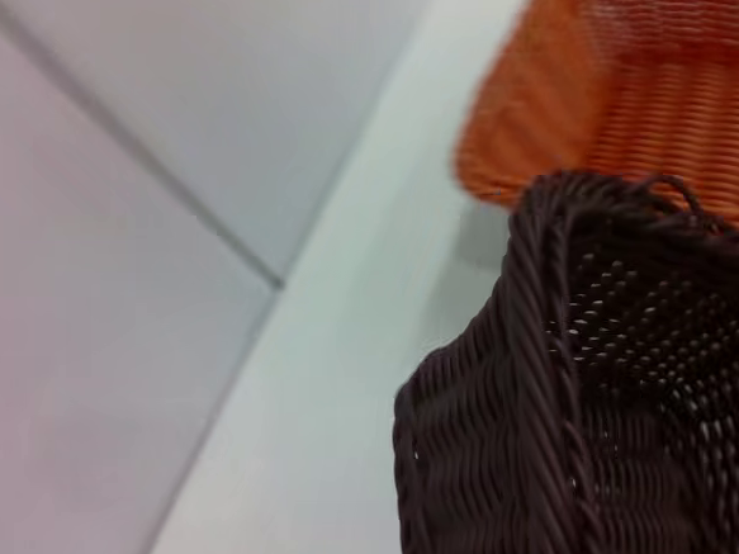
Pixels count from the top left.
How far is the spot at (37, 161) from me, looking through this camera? It's about 39.8 centimetres away.
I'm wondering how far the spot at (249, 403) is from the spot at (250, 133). Looks like 18.8 centimetres.
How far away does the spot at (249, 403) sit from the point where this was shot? I'd estimate 54.7 centimetres.
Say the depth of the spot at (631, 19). I'd say 53.9 centimetres.
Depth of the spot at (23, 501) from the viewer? Looks like 43.8 centimetres.
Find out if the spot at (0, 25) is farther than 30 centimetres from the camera Yes.
